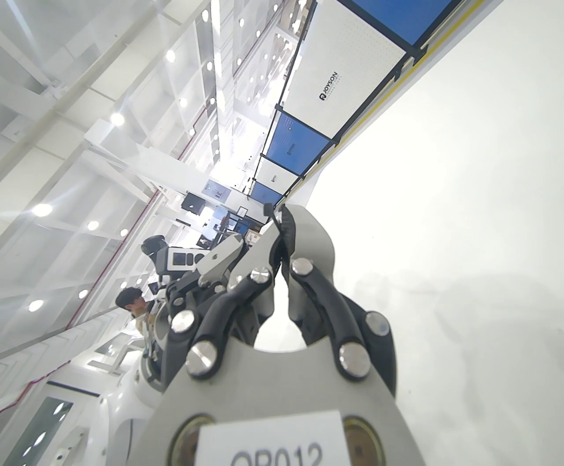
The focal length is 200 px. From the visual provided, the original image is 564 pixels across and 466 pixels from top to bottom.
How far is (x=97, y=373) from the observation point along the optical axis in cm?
384.9

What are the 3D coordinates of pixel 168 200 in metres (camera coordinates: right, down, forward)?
(-2.901, -0.399, 4.438)

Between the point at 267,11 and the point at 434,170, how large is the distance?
22.295ft

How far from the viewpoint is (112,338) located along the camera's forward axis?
4.42 m

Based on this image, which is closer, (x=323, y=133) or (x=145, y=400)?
(x=145, y=400)

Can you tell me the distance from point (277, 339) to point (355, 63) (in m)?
1.91

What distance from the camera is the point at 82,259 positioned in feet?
12.03

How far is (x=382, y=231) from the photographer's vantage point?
0.25m

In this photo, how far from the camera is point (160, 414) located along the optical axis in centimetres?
4.9

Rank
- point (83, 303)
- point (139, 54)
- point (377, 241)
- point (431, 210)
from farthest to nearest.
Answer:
1. point (83, 303)
2. point (139, 54)
3. point (377, 241)
4. point (431, 210)

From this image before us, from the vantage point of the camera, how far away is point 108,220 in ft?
12.66

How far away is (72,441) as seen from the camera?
10.703ft

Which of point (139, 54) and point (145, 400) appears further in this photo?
point (139, 54)

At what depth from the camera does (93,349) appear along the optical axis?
163.81 inches

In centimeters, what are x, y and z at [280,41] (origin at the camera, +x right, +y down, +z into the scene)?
(-43.3, -455.6, 506.1)

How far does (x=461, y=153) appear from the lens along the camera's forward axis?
19.5cm

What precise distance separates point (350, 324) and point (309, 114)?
2.26m

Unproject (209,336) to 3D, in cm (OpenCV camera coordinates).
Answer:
(-2.8, 3.8, 6.2)

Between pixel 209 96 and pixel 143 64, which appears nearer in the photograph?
pixel 143 64

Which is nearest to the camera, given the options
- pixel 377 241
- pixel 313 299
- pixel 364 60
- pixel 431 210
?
pixel 313 299

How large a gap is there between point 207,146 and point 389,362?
5.84 m

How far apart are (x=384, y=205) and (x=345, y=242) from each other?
0.284 ft
